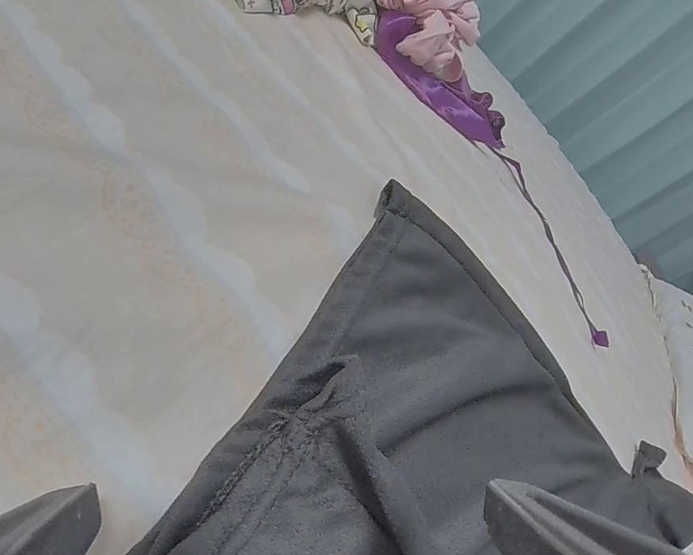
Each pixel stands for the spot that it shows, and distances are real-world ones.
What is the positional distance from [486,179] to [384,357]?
1.059 feet

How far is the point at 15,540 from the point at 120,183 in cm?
13.2

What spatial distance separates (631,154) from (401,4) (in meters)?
1.296

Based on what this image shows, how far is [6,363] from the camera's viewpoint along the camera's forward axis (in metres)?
0.095

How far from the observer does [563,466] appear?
27.4 cm

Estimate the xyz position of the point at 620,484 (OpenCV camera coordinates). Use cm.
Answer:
(26.0, 18.7, 33.5)

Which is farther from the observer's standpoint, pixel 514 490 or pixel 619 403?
pixel 619 403

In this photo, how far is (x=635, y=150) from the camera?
1302 millimetres

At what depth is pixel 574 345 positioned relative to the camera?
1.349ft

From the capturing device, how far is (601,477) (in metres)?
0.312

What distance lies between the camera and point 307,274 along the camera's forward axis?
0.641 feet

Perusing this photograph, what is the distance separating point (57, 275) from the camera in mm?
117

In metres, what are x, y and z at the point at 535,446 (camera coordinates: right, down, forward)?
(0.127, 0.109, 0.258)

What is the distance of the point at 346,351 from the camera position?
184 millimetres

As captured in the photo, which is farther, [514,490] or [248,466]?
[248,466]

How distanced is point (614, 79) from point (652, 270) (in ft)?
2.185

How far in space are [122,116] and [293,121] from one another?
11.3 centimetres

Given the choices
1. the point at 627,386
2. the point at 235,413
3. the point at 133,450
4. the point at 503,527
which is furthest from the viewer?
the point at 627,386

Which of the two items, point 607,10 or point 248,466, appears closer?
point 248,466

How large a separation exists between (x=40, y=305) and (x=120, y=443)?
5.0 centimetres

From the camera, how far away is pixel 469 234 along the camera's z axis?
0.344 metres

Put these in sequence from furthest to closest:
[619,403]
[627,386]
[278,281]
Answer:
[627,386] → [619,403] → [278,281]

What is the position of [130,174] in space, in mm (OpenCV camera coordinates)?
(-86, -42, 154)
